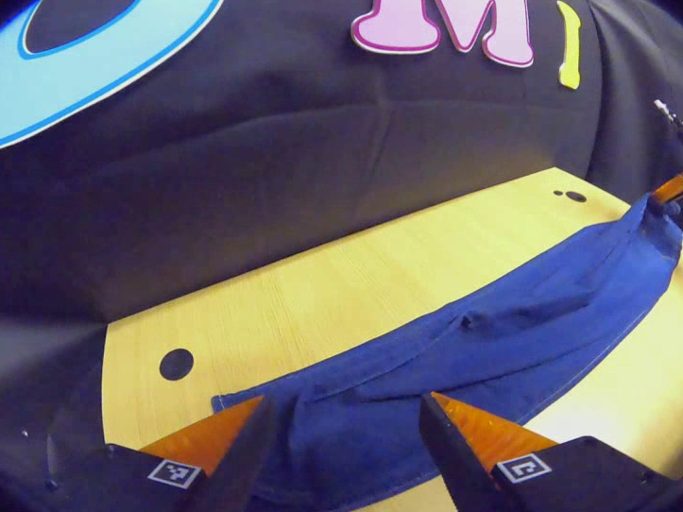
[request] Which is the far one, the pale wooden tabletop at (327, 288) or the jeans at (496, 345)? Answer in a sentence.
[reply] Seen from the camera, of the pale wooden tabletop at (327, 288) and the jeans at (496, 345) the further one is the pale wooden tabletop.
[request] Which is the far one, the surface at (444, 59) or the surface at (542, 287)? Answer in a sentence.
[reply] Seen from the camera, of the surface at (444, 59) and the surface at (542, 287) the further one is the surface at (542, 287).
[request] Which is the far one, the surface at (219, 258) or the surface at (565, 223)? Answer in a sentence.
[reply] Seen from the camera, of the surface at (219, 258) and the surface at (565, 223) the further one is the surface at (565, 223).
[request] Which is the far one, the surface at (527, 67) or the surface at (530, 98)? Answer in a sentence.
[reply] Seen from the camera, of the surface at (527, 67) and the surface at (530, 98) the further one is the surface at (530, 98).
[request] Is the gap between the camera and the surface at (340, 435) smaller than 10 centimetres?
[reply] No
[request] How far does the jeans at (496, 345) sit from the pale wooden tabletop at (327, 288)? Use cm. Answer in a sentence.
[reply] The direct distance between the pale wooden tabletop at (327, 288) and the jeans at (496, 345) works out to 23.6 centimetres.
